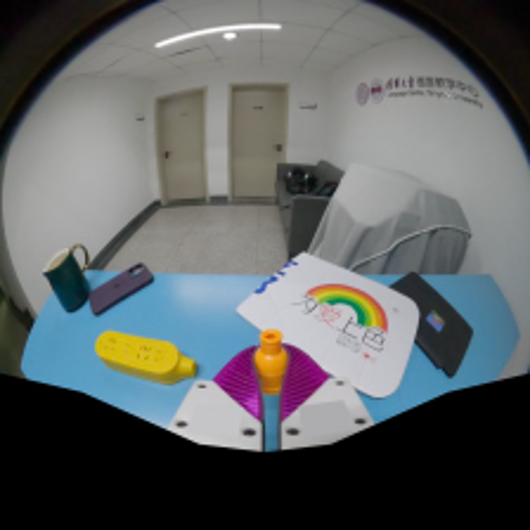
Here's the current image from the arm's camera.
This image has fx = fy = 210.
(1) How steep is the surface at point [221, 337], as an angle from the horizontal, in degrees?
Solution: 0 deg
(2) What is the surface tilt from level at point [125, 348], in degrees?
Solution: 2 deg
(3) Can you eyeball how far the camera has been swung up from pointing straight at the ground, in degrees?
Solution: 53 deg
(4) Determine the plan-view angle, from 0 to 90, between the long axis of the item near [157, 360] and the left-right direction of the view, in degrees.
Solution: 2 deg
